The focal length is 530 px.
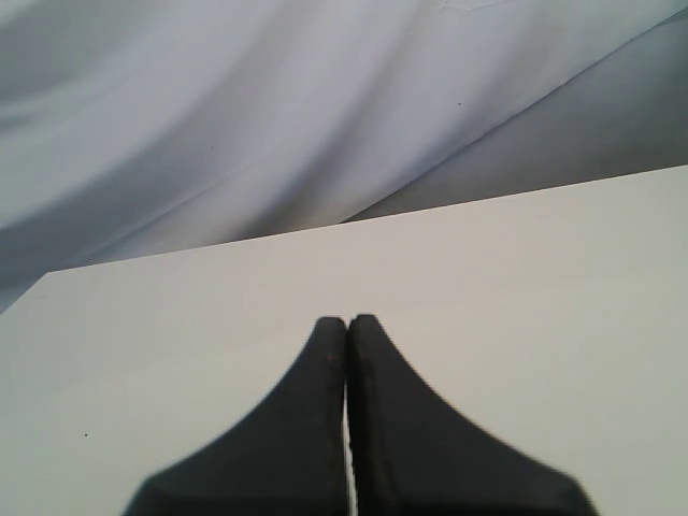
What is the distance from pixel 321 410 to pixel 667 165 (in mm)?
1086

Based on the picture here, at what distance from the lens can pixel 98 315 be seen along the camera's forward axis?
2.054 feet

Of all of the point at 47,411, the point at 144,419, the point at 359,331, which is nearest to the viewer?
the point at 359,331

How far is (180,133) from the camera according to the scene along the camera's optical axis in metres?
0.919

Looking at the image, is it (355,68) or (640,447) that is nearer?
(640,447)

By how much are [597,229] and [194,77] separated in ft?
2.174

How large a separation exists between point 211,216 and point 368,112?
346mm

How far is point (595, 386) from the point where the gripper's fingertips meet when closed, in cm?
32.1

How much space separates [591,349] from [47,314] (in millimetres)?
603

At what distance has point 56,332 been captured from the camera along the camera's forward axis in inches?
24.07

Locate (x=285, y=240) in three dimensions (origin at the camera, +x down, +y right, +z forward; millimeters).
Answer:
(8, -77, 712)

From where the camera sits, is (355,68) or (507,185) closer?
(355,68)

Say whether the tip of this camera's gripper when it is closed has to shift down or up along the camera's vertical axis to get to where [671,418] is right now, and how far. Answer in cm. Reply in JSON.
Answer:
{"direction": "down", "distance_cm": 8.6}

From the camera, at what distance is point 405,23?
33.99 inches

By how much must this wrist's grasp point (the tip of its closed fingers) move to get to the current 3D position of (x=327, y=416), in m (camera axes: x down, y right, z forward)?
(-0.006, -0.004, -0.045)

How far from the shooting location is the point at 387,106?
912mm

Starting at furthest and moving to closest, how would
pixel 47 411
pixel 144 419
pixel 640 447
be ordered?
pixel 47 411 → pixel 144 419 → pixel 640 447

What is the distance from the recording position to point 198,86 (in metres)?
0.891

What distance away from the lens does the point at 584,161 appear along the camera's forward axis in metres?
0.973

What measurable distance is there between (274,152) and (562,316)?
1.996ft

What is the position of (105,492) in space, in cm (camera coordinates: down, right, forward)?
(18.8, -17.1, 38.8)

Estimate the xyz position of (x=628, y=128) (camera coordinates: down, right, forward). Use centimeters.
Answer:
(-18.6, 50.4, 94.2)

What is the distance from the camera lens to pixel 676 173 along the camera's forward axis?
651 millimetres

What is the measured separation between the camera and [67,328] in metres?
0.614

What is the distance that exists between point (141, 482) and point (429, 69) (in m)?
0.737

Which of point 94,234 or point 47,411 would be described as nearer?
point 47,411

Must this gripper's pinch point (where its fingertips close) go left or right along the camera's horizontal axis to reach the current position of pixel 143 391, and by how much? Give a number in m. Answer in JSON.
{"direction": "left", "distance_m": 0.181}
